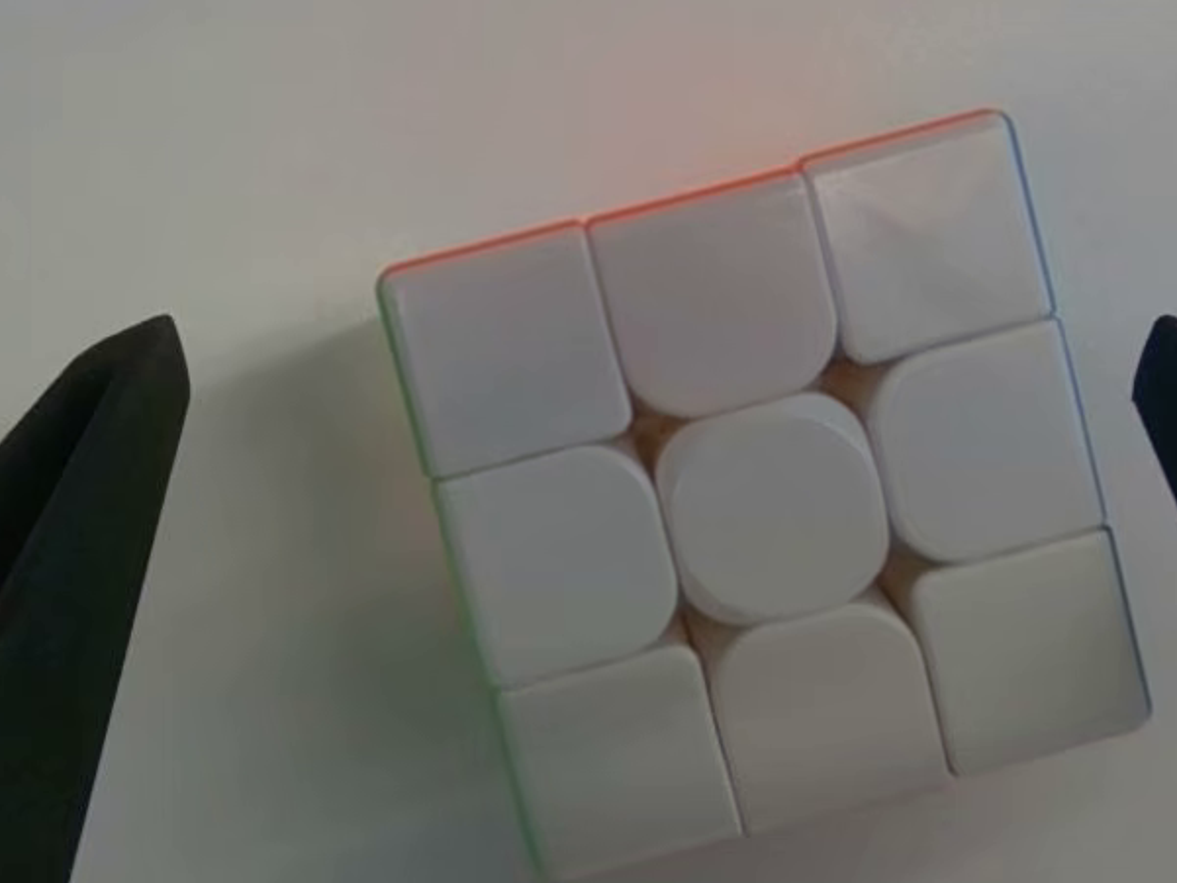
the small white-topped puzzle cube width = 5.6 centimeters.
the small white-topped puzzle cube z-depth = 10.8 centimeters.
